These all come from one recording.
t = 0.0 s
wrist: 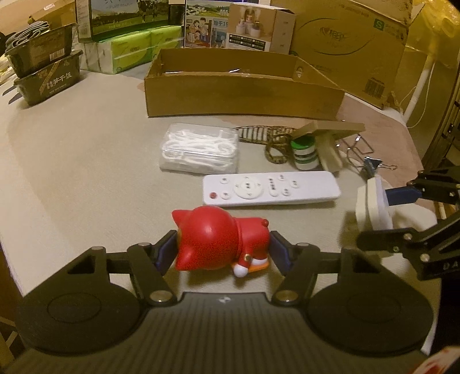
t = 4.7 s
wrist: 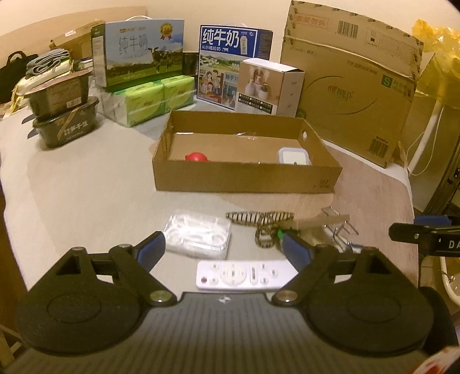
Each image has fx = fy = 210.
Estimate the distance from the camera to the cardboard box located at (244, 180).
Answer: about 34.9cm
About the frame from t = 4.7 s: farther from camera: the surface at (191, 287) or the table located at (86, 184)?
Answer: the table located at (86, 184)
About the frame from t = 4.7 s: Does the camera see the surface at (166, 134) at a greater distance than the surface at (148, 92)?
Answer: no
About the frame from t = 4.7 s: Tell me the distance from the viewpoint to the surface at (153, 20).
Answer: about 45.2cm
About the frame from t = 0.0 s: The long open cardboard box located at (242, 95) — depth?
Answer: about 29.7cm
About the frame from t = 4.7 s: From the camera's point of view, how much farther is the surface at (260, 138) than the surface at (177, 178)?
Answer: about 18.9cm
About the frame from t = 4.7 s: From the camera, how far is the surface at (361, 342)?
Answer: about 3.4cm
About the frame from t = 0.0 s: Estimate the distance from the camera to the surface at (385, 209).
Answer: about 13.8cm
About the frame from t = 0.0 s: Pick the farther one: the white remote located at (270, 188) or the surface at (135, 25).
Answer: the surface at (135, 25)
